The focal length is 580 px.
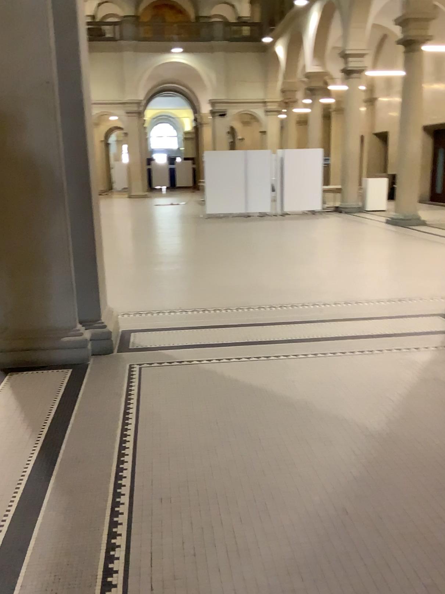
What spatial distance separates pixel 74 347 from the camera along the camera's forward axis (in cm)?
479

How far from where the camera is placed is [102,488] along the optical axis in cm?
287

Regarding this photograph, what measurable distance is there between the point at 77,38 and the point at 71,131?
724 millimetres

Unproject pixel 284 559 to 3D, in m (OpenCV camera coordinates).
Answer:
(0.25, 1.04, 2.30)

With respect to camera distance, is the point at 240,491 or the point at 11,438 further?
the point at 11,438

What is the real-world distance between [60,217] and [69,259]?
34cm

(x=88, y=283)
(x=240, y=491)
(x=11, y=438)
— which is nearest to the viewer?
(x=240, y=491)

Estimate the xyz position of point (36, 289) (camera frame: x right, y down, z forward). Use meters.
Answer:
(-1.49, -0.06, 4.68)

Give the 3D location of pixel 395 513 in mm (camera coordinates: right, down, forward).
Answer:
(772, 966, 2594)

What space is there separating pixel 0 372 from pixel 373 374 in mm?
2818

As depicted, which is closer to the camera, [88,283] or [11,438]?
[11,438]

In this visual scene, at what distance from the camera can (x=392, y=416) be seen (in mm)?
3588

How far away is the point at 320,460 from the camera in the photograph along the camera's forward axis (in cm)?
307

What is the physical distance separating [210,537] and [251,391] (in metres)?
1.65

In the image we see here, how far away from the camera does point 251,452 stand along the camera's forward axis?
10.5 feet

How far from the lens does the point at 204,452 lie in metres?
3.20

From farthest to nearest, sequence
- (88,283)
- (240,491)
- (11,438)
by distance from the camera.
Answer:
(88,283)
(11,438)
(240,491)

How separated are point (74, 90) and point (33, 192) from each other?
2.89 ft

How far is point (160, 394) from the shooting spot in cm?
403

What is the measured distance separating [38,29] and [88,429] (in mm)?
2933

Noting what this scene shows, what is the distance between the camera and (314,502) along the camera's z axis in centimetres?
269

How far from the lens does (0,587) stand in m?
2.18
